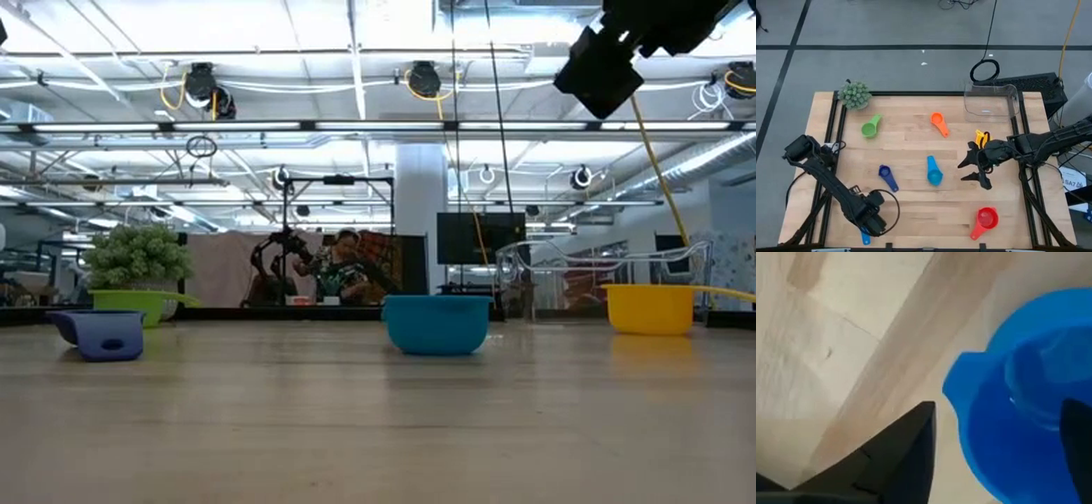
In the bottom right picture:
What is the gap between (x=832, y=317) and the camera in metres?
0.16

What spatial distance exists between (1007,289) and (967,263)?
0.02 meters

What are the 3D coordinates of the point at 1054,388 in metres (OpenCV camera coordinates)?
(0.054, 0.004, 0.148)

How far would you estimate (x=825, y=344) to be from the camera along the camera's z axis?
16.9cm

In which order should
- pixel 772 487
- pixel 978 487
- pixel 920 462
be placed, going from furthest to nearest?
pixel 772 487
pixel 978 487
pixel 920 462

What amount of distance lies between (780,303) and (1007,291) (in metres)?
0.10

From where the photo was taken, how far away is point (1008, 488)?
0.12m

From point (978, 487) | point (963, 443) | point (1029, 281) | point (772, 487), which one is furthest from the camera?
point (772, 487)

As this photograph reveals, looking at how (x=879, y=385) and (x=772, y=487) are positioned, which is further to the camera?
(x=772, y=487)

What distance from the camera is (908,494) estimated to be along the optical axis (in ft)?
0.26

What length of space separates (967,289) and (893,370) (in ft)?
0.17

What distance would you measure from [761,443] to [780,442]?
0.041 feet

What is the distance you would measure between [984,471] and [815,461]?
4.89 inches

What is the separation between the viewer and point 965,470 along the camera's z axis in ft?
0.62

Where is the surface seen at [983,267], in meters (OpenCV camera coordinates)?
(0.022, -0.041, 0.134)

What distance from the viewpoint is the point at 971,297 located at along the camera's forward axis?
14.1 cm

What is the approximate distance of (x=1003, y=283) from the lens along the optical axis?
0.14 meters

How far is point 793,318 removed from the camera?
0.17 m

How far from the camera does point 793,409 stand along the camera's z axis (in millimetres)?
195

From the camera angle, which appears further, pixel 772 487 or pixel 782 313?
pixel 772 487

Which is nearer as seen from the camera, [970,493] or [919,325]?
[919,325]

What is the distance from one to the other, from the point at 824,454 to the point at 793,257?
0.350 feet

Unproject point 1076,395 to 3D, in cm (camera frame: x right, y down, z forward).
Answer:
(6.3, 0.7, 14.6)
